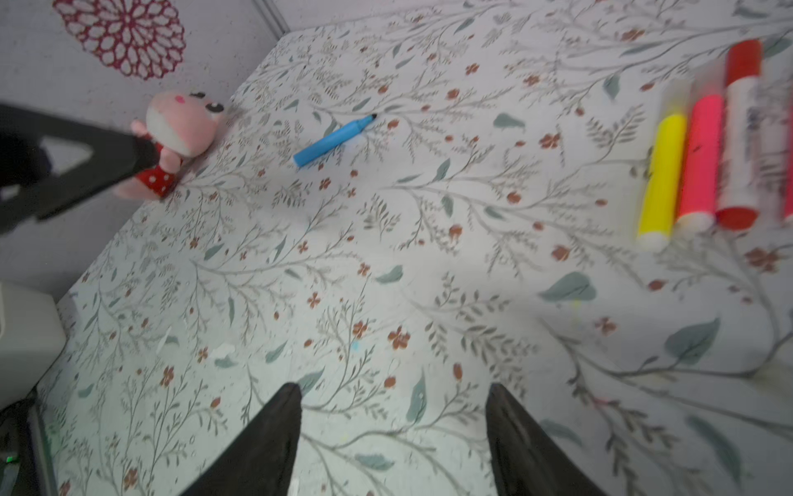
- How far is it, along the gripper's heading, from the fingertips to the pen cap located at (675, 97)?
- Around 167 mm
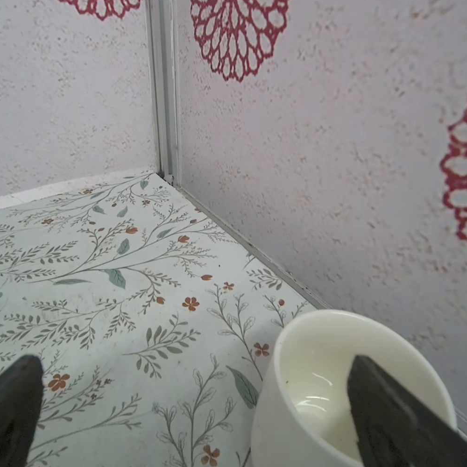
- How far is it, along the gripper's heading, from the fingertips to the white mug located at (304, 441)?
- Around 14 mm
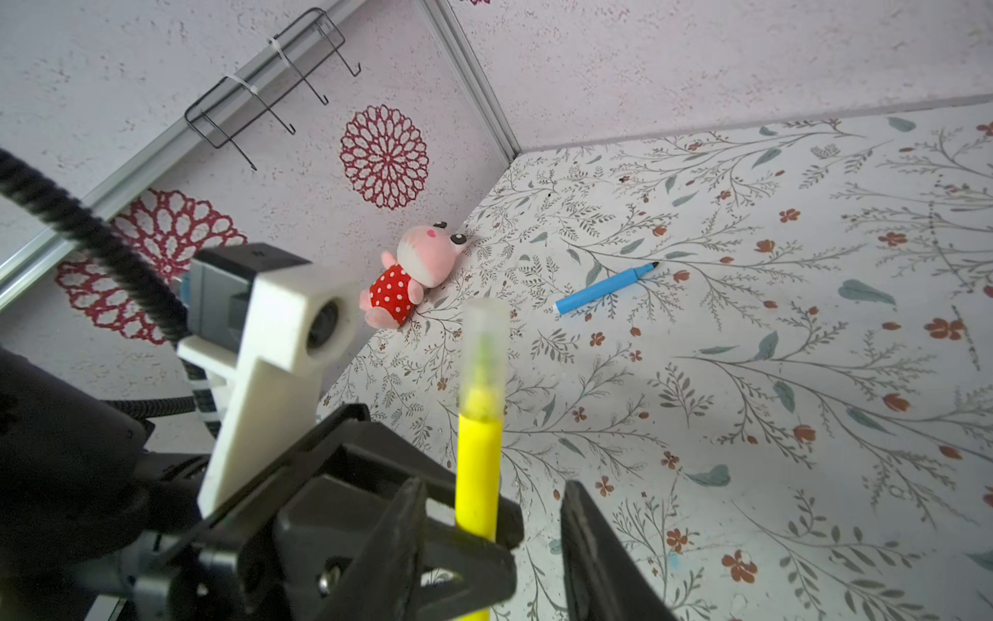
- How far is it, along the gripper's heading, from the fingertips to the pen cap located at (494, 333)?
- Around 31 mm
